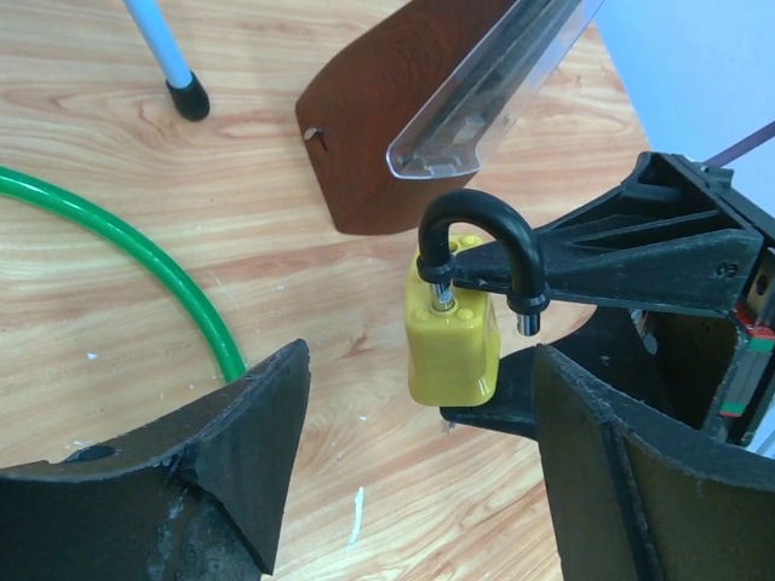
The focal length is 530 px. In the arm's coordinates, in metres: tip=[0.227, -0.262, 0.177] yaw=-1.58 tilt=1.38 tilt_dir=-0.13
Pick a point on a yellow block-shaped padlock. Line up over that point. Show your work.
Yellow block-shaped padlock: pixel (452, 335)
Where the gripper would land: (418, 357)
Offset right in the picture ~ 0.006 m
Offset up in the picture ~ 0.005 m
Picture right, in the arm's axes = (cos(yaw), sin(yaw)) = (cos(-1.58), sin(-1.58)) = (-0.009, -1.000)
Picture up, in the arm's axes = (-sin(yaw), cos(yaw)) = (1.000, -0.009)
Move = offset right * picture right + offset up * picture up = 0.006 * (-0.009, -1.000) + 0.005 * (1.000, -0.009) = (0.005, -0.006) m
New position = tip + move = (0.227, -0.262) + (0.005, -0.006) = (0.232, -0.268) m
Length of the move = sqrt(0.005**2 + (-0.006)**2) = 0.008 m
Lined up to begin with (within 0.02 m)? 0.008 < 0.02, so yes
